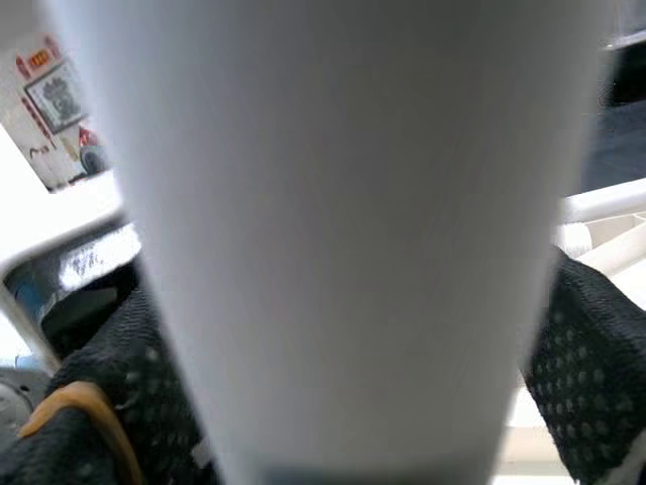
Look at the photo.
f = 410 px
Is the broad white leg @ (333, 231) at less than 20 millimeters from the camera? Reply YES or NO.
NO
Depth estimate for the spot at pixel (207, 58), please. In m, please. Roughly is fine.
0.06
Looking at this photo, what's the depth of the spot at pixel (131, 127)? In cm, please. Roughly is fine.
6
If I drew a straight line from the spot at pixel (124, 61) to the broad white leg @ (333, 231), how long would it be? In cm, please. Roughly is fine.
4
